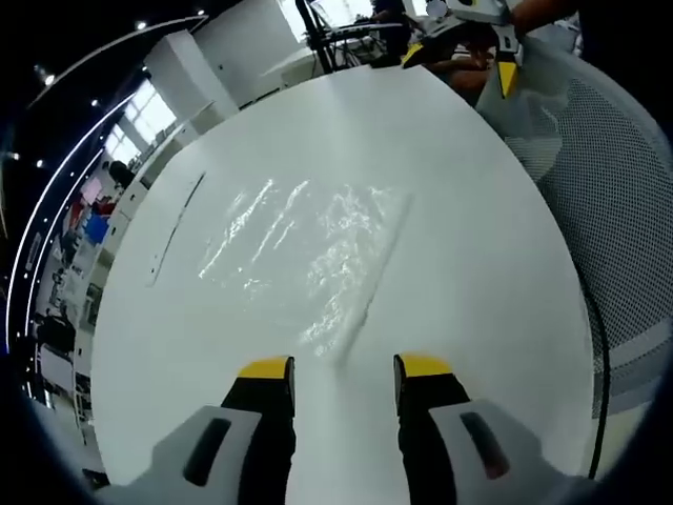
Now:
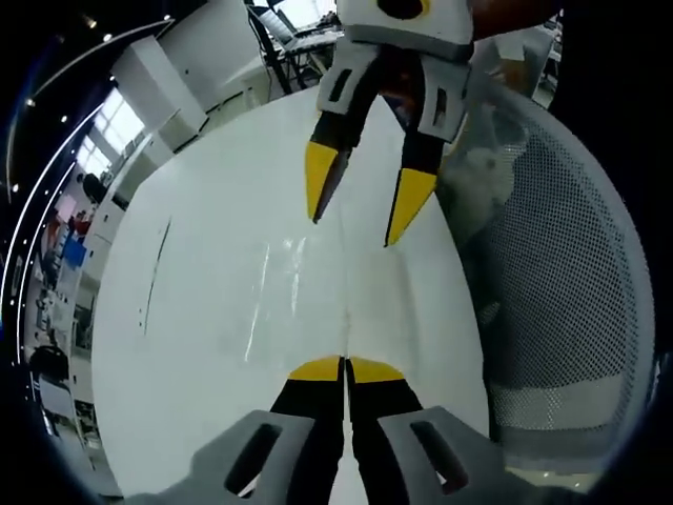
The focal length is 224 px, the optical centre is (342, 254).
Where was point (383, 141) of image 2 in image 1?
[440, 101]
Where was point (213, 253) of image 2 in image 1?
[252, 191]
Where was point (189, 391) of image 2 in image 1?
[190, 352]
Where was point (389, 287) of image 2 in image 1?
[474, 210]
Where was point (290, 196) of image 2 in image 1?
[348, 136]
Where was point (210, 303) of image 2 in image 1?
[241, 240]
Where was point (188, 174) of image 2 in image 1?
[226, 138]
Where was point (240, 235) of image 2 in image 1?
[287, 171]
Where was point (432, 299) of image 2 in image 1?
[521, 224]
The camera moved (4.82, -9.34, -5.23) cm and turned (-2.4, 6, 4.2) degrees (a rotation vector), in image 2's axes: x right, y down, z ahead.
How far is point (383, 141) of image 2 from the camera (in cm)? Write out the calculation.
Same point in image 1: (440, 101)
Lens distortion: too large to triangulate
Estimated depth: about 35.2 cm
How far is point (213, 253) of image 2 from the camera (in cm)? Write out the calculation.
Same point in image 1: (252, 191)
Lens distortion: too large to triangulate
Estimated depth: about 34.0 cm
